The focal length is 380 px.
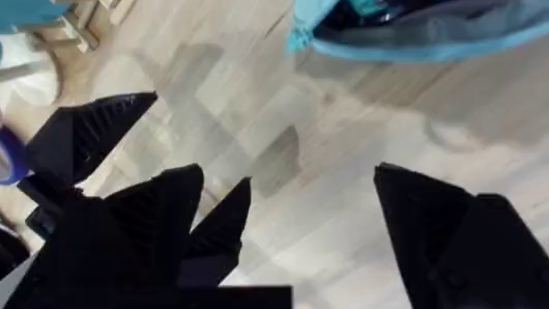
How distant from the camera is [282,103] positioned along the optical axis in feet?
1.249

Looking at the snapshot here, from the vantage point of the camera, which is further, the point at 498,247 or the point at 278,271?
the point at 278,271

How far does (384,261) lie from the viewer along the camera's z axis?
16.04 inches

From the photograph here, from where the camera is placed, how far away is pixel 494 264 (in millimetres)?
110

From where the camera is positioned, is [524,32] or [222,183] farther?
[222,183]

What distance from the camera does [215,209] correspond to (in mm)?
311

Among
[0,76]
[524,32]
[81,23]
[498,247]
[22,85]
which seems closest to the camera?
[498,247]

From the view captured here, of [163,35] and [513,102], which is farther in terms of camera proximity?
[163,35]

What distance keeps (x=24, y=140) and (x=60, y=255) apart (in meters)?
0.557

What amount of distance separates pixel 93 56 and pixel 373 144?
343mm

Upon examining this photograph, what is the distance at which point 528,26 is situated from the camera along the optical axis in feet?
0.668

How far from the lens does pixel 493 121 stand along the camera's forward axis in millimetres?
309

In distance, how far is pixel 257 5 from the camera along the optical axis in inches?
13.77

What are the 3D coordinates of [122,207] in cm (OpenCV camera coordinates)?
(-5.9, 2.1, 14.9)

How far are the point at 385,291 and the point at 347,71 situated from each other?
0.252m

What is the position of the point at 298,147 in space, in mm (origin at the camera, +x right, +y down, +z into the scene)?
(25, -7, 394)

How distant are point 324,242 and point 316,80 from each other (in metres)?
0.186

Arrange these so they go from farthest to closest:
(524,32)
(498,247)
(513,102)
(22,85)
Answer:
(22,85), (513,102), (524,32), (498,247)

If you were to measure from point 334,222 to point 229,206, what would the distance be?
150 mm

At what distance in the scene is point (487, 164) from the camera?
0.324m

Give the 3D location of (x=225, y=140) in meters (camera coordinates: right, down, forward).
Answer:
(-0.055, -0.016, 0.429)

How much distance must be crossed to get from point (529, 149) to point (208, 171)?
0.328 meters

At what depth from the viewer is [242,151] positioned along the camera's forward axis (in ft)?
1.397
